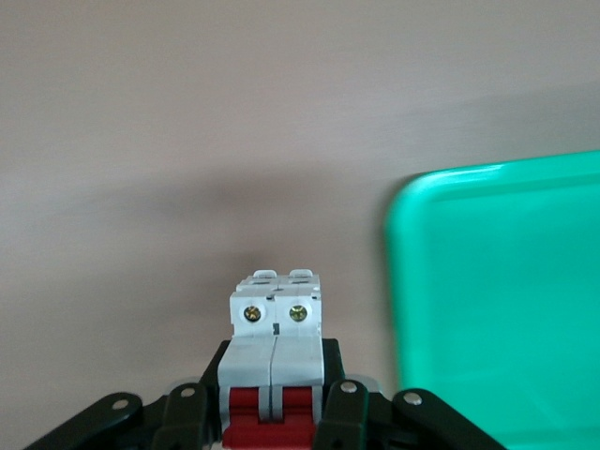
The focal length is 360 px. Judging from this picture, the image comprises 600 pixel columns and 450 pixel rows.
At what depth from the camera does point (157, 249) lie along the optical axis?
0.274 metres

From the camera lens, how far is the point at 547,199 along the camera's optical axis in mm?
252

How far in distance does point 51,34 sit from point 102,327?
218mm

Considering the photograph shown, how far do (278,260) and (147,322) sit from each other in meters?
0.116

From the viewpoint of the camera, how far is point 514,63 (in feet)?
0.788

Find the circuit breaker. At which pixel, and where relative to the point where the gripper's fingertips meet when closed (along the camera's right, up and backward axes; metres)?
(277, 348), offset (0.001, 0.014, 0.027)

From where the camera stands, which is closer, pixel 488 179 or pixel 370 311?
pixel 488 179

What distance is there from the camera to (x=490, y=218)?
0.256 metres

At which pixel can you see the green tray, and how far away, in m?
(505, 299), 0.266 m

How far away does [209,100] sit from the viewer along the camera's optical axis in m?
0.254

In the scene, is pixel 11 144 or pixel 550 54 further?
pixel 11 144

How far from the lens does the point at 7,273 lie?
0.282 m

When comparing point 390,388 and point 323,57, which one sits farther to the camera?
point 390,388

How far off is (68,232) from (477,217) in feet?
0.995

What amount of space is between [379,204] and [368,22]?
0.402 ft

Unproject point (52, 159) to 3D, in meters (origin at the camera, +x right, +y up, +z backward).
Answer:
(-0.185, 0.049, -0.266)

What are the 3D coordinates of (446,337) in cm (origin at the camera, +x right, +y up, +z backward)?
(10.9, -8.4, -27.3)

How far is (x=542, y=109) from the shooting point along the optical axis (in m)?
0.243

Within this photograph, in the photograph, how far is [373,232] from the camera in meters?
0.262
